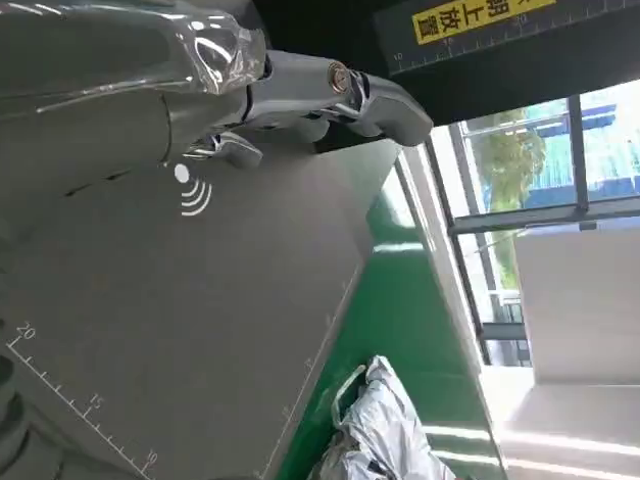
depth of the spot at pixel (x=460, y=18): 12.1 inches.
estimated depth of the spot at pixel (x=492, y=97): 12.9 inches.
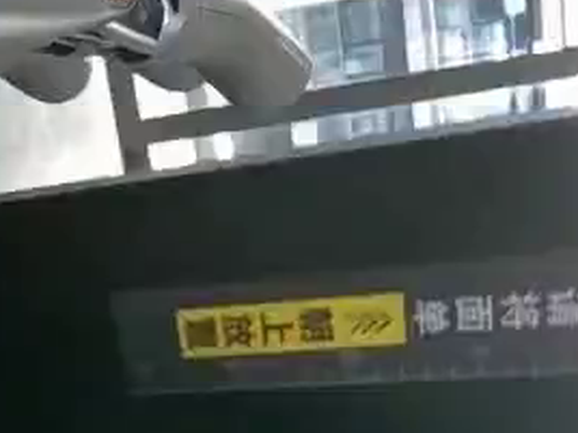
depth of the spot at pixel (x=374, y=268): 14.8 inches.
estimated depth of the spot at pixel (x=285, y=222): 15.0 inches.
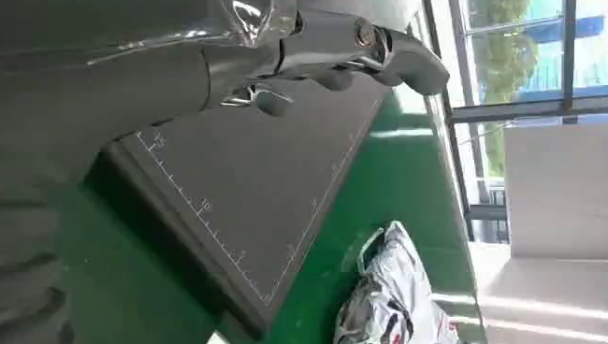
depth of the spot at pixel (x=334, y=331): 15.8 inches.
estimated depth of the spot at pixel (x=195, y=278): 9.6 inches.
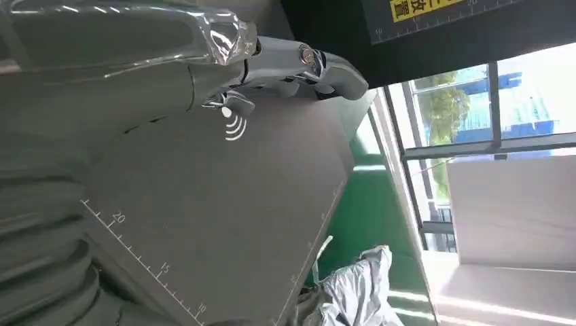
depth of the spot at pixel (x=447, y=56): 11.9 inches.
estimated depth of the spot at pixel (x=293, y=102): 14.2 inches.
